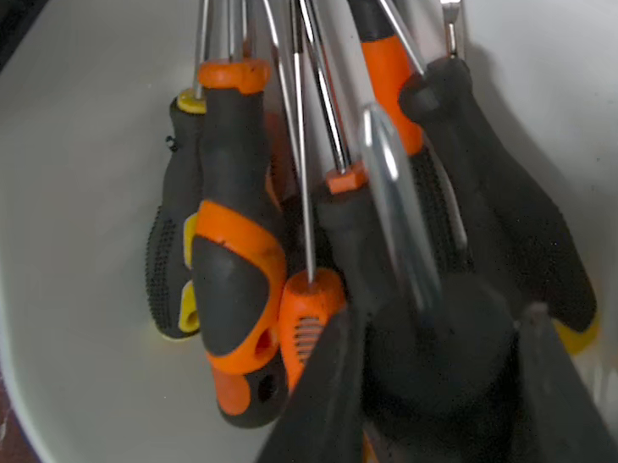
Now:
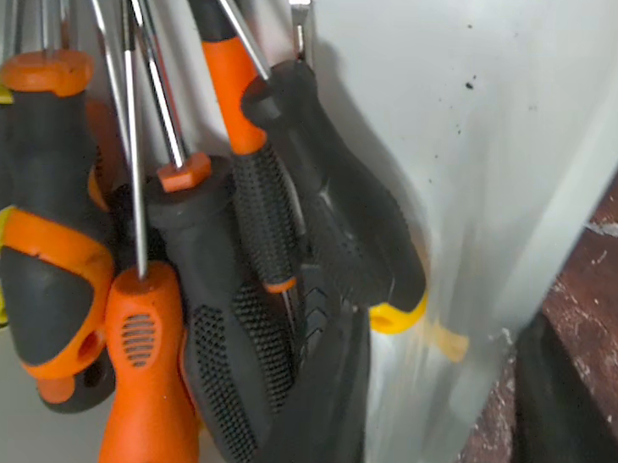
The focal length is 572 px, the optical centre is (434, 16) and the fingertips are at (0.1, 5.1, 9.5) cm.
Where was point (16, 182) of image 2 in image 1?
[205, 174]
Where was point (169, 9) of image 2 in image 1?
[334, 20]
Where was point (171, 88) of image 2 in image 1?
[336, 95]
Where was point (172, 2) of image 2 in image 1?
[336, 12]
